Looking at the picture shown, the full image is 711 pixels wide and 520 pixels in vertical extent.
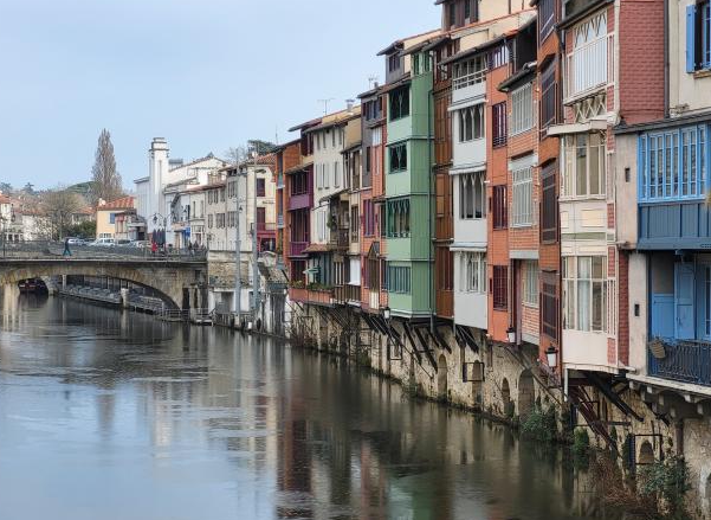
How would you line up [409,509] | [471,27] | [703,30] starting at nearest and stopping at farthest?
1. [703,30]
2. [409,509]
3. [471,27]

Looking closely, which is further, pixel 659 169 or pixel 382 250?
pixel 382 250

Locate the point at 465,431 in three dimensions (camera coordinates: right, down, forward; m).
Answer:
(3.56, 5.54, 44.42)

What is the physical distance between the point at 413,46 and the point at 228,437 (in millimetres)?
17156

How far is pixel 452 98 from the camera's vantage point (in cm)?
4834

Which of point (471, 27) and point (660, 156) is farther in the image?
point (471, 27)

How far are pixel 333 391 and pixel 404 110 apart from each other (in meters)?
13.0

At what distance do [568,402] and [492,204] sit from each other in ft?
29.0

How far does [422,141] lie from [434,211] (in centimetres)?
269

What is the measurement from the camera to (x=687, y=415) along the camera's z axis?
26943 mm

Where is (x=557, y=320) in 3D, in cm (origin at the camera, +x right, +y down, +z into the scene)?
(499, 149, 3390)

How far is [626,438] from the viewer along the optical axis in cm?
3136

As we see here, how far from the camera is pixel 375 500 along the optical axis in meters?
35.4

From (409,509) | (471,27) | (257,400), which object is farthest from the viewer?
(257,400)

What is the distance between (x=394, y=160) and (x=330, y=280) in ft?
67.2

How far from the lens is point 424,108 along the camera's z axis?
5205cm

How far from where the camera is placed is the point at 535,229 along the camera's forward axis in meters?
38.5

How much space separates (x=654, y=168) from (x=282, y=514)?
43.0ft

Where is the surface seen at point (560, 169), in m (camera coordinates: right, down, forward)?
(4.75, -2.09, 31.92)

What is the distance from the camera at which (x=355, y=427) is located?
48.2 meters

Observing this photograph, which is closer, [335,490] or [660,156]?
[660,156]

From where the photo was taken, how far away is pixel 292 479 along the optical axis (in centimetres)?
3864

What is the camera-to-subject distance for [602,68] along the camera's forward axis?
29.0 m
